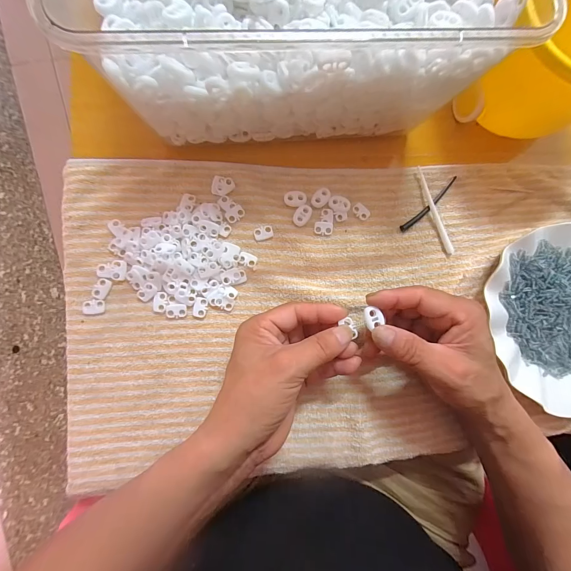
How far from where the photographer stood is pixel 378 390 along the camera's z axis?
0.29 m

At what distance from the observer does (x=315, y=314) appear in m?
0.24

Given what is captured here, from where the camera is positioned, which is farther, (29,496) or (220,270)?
(29,496)

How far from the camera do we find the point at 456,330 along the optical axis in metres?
0.22

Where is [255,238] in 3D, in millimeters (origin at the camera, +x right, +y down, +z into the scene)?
(-29, -45, 289)

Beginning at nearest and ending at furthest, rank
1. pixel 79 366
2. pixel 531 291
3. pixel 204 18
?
pixel 204 18 < pixel 79 366 < pixel 531 291

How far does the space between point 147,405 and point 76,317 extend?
0.10 m

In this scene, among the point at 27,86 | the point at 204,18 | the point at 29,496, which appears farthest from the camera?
the point at 27,86

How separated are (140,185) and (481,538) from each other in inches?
22.05

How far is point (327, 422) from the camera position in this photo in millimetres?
283

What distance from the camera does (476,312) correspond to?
0.22 m

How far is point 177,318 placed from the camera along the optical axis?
275 mm

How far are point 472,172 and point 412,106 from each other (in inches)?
4.62

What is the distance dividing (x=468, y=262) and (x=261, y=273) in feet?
0.71

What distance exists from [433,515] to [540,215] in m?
0.35

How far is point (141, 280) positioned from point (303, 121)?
0.20 metres

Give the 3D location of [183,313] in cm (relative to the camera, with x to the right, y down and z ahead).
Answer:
(-9.4, 2.6, 27.6)

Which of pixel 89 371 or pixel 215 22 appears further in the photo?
pixel 89 371

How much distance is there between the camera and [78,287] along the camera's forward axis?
27.0 centimetres

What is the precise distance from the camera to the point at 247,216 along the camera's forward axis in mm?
290

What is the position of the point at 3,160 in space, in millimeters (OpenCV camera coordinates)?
(-717, -319, 765)

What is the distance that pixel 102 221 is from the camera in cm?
28.0
